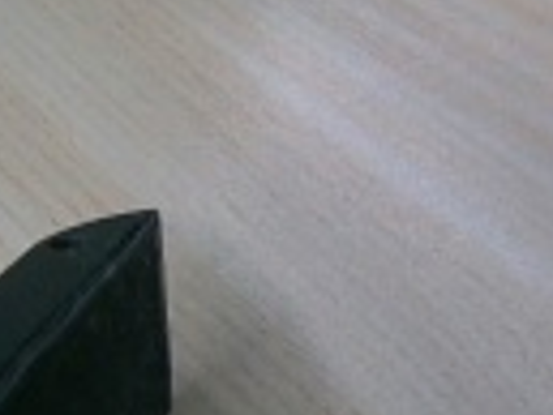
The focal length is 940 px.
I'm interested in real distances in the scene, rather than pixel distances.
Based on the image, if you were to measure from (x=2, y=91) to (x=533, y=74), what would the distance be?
70 mm

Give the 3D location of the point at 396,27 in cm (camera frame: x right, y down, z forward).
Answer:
(1.7, -2.5, 12.7)

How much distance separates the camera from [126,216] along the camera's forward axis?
0.086 m

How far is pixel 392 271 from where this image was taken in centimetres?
11.0

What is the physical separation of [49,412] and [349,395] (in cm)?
4.5

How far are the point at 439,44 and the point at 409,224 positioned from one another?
28mm

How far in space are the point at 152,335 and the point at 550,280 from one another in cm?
4.7

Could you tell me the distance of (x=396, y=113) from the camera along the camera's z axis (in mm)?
120

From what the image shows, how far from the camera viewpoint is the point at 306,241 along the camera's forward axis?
11.3cm

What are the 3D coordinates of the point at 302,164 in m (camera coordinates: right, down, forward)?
(0.004, -0.005, 0.118)

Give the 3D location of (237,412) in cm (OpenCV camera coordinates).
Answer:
(-0.4, 2.3, 10.5)

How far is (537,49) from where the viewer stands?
4.80 inches

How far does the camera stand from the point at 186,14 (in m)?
0.133

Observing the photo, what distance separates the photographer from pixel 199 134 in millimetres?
123

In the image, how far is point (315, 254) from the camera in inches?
4.42

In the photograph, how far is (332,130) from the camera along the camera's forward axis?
12.0cm
